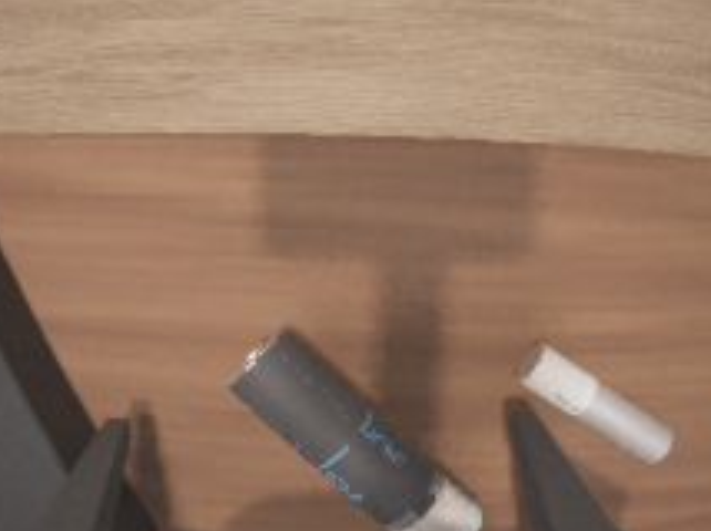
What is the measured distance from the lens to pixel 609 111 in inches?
28.93

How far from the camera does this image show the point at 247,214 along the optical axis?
0.14m

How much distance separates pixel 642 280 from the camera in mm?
145

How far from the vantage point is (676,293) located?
0.476 feet

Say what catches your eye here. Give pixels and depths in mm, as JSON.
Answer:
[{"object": "battery", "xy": [357, 449], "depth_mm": 129}]

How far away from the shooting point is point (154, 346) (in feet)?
0.47
